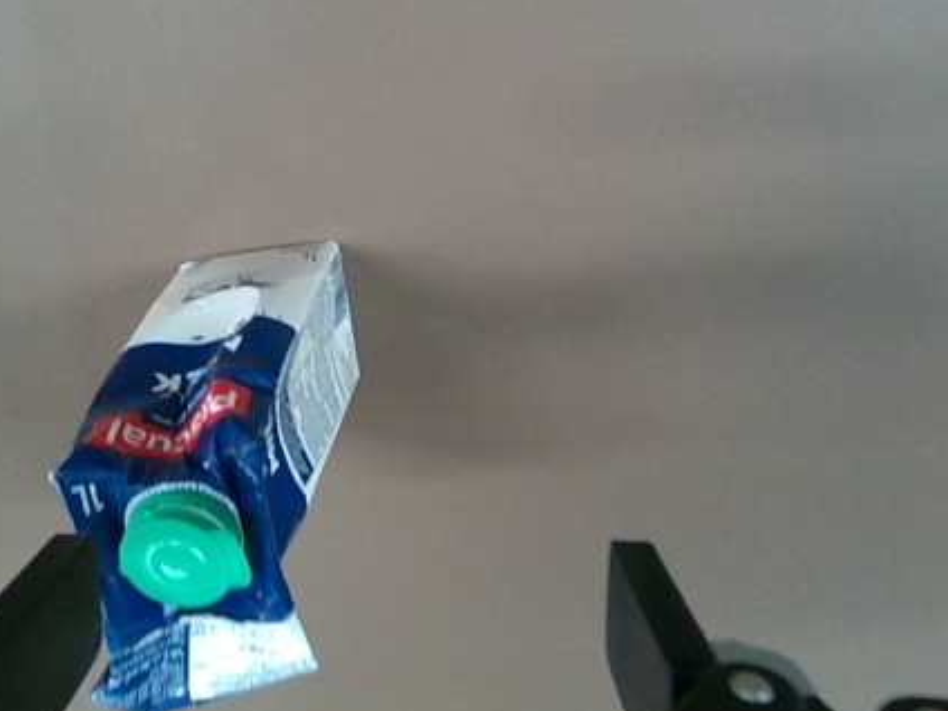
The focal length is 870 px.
Query: How far forward is the green cap located at (182, 546), measured from the fingertips along where the gripper points? [centimeters] No need to be exact.
Result: 5
Query: lateral offset of the green cap located at (182, 546) from the gripper fingers? [centimeters] No need to be exact.
Result: 5 to the left
